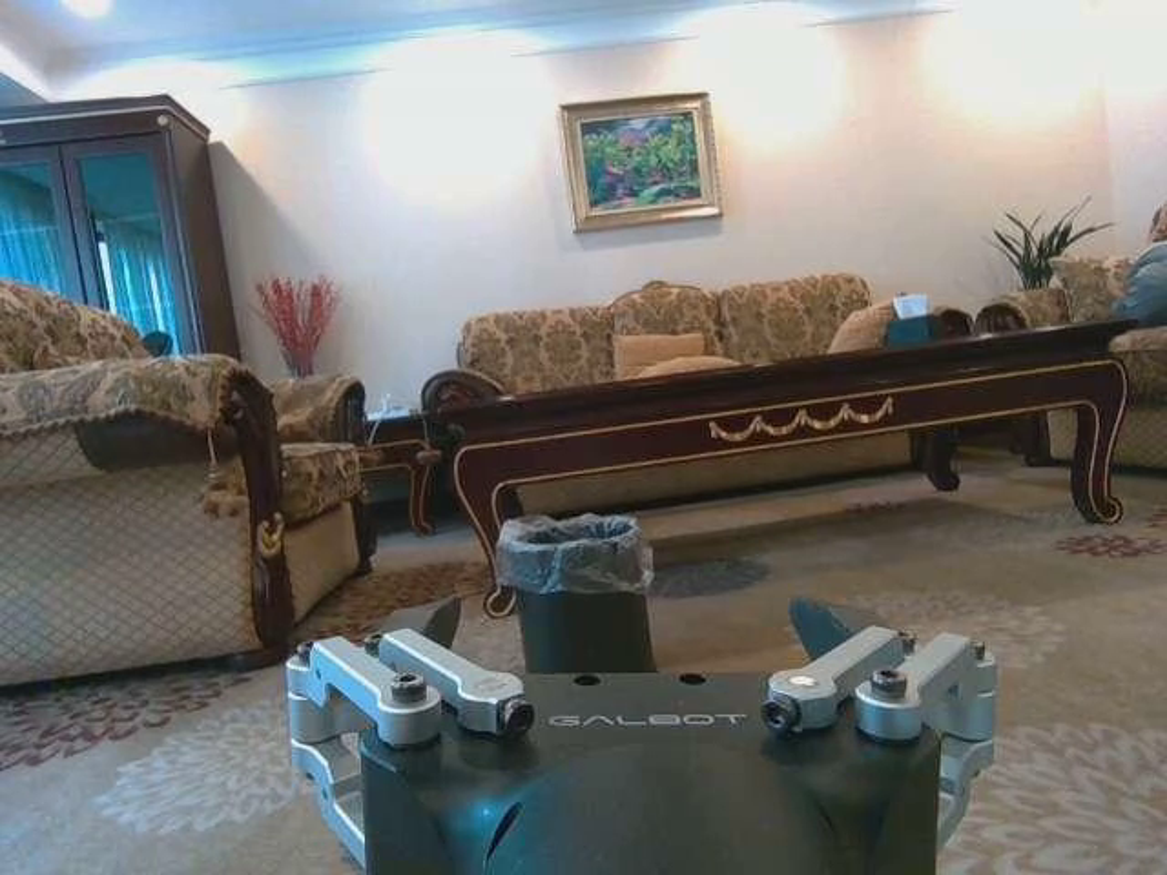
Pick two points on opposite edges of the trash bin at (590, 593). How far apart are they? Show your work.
Physical span ≈ 20.5 cm
Opposite edges: (517, 595), (645, 592)
Span in pixels = √((645 − 517)² + (595 − 592)²) = 128 px
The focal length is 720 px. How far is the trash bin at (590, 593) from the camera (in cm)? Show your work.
Depth = focal length × physical span ÷ span in pixels = 720 × 20.5 ÷ 128 = 115.3 cm
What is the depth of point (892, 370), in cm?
174.0
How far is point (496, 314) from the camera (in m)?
3.541
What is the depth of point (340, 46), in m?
3.683
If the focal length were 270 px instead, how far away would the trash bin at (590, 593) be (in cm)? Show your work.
Depth = focal length × physical span ÷ span in pixels = 270 × 20.5 ÷ 128 = 43.2 cm
